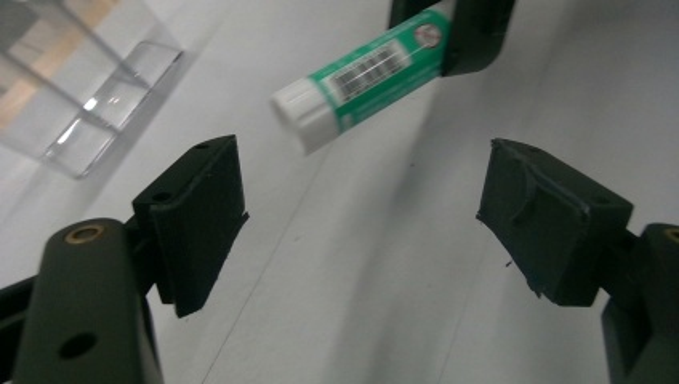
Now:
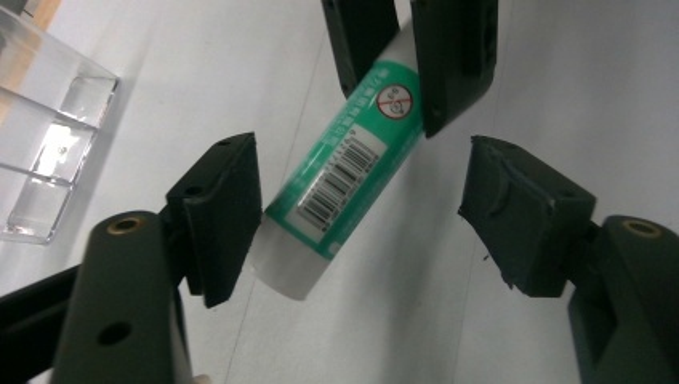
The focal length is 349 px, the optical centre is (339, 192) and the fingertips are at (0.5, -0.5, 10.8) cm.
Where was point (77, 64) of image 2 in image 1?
[148, 28]
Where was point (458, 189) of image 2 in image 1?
[476, 193]
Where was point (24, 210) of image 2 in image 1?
[68, 142]
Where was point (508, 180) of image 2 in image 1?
[535, 185]
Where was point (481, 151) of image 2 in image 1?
[502, 154]
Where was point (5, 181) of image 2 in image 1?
[59, 112]
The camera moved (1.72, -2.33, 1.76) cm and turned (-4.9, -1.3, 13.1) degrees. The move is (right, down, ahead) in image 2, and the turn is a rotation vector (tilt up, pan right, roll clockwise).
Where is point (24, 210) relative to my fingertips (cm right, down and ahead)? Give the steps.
Same point in image 1: (68, 142)
Lens distortion: small
Without the rotation = (68, 142) rotated by (4.9, 1.3, -13.1) degrees = (71, 174)
Disparity in x = 71 − 24 = 47 px
Pixels from centre = 71 − 339 = -268 px
Depth = (focal length × move right − pixels from centre × move ahead) ÷ disparity = (349 × 1.72 − (-268) × 1.76) ÷ 47 = (600.28 − (-471.68)) ÷ 47 = 1071.96 ÷ 47 = 22.8 cm
Right of the camera ≈ -20.8 cm
Down from the camera ≈ 1.2 cm
Offset = (right, down, depth) − fingertips = (-20.8, 1.2, 22.8) − (0.5, -0.5, 10.8) = (-21.3, 1.7, 12.0) cm
Would closing now pinch that exact spot? no
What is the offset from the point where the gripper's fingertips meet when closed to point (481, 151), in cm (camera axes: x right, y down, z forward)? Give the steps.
Same point in image 1: (502, 154)
Lens distortion: small
Without the rotation = (502, 154) rotated by (4.9, 1.3, -13.1) degrees = (498, 85)
Disparity in y = 85 − 151 = -66 px
Pixels from centre = 85 − 192 = -107 px
Depth = (focal length × move down − pixels from centre × move ahead) ÷ disparity = (349 × (-2.33) − (-107) × 1.76) ÷ (-66) = (-813.17 − (-188.32)) ÷ (-66) = -624.85 ÷ (-66) = 9.5 cm
Right of the camera = (x − centre x) × depth ÷ focal length = (481 − 339) × 9.5 ÷ 349 = 3.9 cm
Down from the camera = (y − centre y) × depth ÷ focal length = (151 − 192) × 9.5 ÷ 349 = -1.1 cm
Offset = (right, down, depth) − fingertips = (3.9, -1.1, 9.5) − (0.5, -0.5, 10.8) = (3.4, -0.6, -1.3) cm
Would closing now pinch that exact spot? maybe
